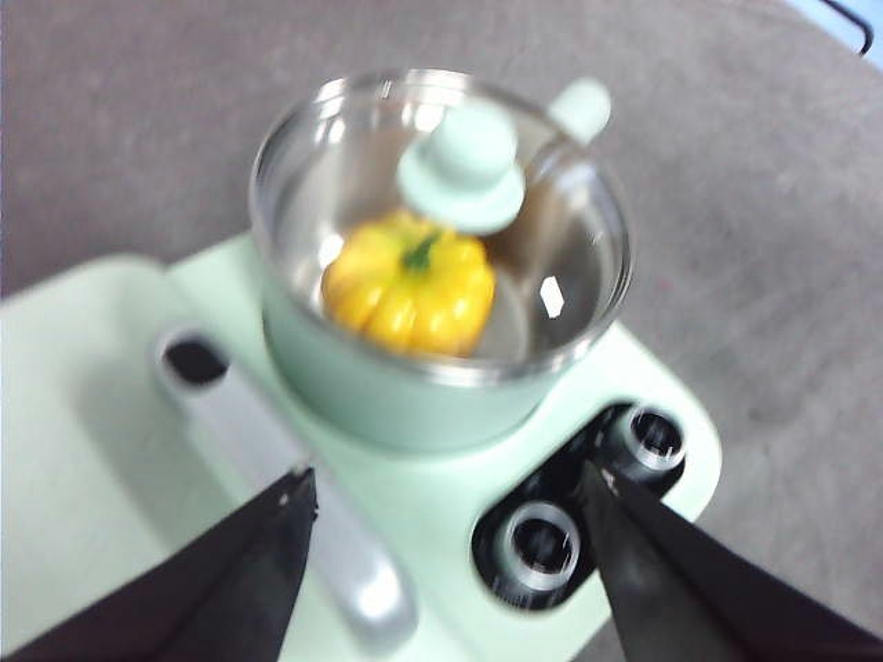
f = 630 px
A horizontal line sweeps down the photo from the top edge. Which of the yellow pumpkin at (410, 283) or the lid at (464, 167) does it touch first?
The lid.
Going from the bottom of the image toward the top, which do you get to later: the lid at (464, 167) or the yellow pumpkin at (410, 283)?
The lid.
